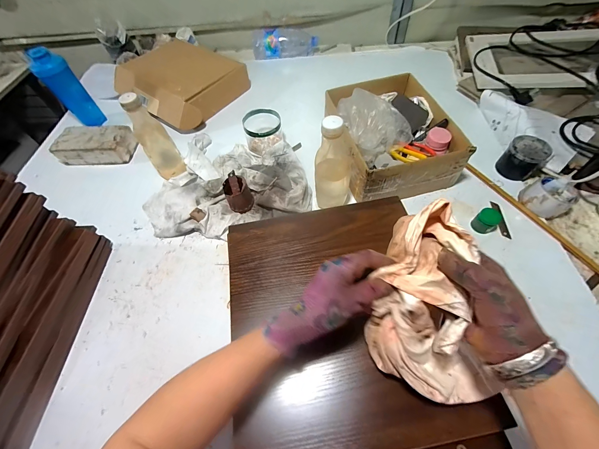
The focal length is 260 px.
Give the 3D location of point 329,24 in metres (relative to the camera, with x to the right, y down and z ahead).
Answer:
(0.121, -0.808, 1.058)

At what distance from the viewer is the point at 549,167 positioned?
0.665m

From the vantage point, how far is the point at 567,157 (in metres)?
0.667

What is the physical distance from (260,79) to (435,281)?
1.013 meters

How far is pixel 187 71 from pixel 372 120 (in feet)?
2.890

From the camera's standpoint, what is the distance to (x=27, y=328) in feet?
1.416

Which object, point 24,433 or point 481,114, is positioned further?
point 481,114

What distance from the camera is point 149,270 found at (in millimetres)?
585

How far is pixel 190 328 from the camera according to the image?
51.1 centimetres

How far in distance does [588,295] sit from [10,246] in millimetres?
1028

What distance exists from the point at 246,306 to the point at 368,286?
21.8 cm

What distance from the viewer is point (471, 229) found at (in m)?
0.609

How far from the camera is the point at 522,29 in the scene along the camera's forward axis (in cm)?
94.9

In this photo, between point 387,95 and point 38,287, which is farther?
point 387,95

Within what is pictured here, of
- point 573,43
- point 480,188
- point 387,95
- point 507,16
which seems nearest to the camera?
point 480,188

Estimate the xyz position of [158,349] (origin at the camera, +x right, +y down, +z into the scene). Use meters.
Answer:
(-0.268, 0.238, 0.499)

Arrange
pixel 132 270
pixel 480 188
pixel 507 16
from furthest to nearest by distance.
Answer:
pixel 507 16
pixel 480 188
pixel 132 270

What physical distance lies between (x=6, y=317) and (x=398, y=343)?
0.584 meters

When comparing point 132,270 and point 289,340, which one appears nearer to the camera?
point 289,340

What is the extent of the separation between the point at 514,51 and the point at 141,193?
4.302 ft

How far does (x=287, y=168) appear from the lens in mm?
713

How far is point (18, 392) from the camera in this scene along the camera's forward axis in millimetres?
414

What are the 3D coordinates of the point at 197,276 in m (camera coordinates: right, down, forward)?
(-0.221, 0.113, 0.570)
